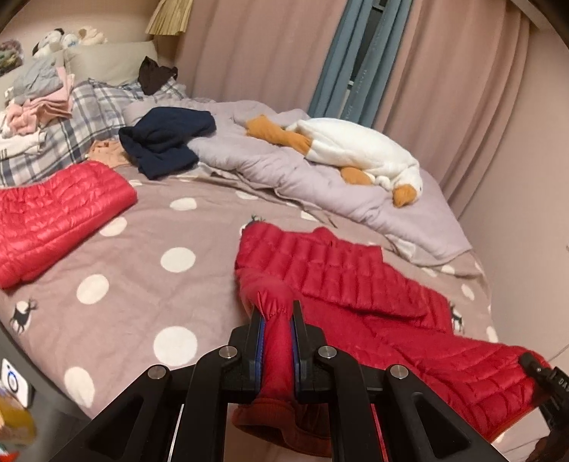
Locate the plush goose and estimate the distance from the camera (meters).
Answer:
(359, 150), 0.779 meters

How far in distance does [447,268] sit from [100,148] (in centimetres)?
129.7

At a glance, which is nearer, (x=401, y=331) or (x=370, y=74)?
(x=401, y=331)

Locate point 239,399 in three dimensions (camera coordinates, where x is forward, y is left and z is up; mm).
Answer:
(64, 15, -57)

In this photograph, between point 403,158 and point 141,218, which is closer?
point 141,218

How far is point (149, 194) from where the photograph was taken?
54.9cm

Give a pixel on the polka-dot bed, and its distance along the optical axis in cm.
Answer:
(135, 302), 32.5 cm

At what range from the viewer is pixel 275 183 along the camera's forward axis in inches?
26.69

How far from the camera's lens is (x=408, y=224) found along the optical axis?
2.266 feet

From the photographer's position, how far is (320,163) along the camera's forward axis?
33.04 inches

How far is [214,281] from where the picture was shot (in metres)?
0.41

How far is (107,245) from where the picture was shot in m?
0.39

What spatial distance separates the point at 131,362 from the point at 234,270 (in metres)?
0.26

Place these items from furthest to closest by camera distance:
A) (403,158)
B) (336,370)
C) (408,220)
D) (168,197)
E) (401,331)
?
(403,158)
(408,220)
(168,197)
(401,331)
(336,370)

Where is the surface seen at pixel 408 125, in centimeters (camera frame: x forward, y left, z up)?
(118.5, -75.8, 65.8)

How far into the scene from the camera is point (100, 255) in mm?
364

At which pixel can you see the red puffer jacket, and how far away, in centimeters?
(359, 290), 39.7 centimeters

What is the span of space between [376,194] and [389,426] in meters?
0.75

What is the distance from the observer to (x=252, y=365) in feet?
0.24

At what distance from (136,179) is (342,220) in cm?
62.2
